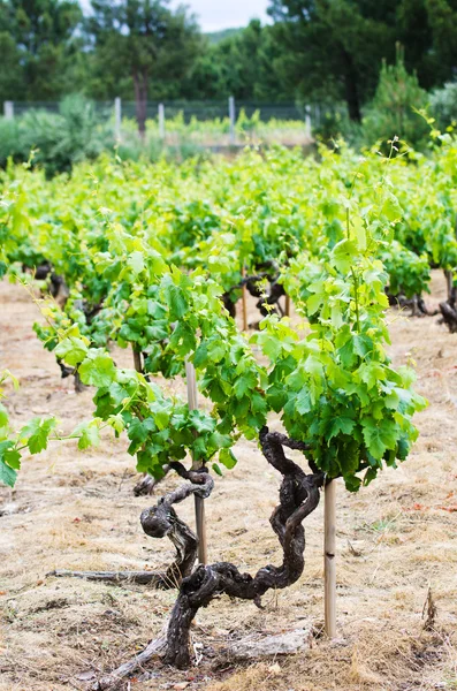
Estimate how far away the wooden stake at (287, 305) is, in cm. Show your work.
Edge pixels: (287, 295), (287, 316)
True size ≈ 20.5 cm
Size in the image = 316 - 295 = 21 px
Focal length ≈ 990 px
Distance = focal length * true size / size in the image = 990 * 20.5 / 21 = 966.4 cm
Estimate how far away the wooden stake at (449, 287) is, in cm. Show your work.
Edge pixels: (447, 269), (452, 305)
True size ≈ 35.8 cm
Size in the image = sqrt((452 - 447)^2 + (305 - 269)^2) = 36 px
Distance = focal length * true size / size in the image = 990 * 35.8 / 36 = 984.5 cm
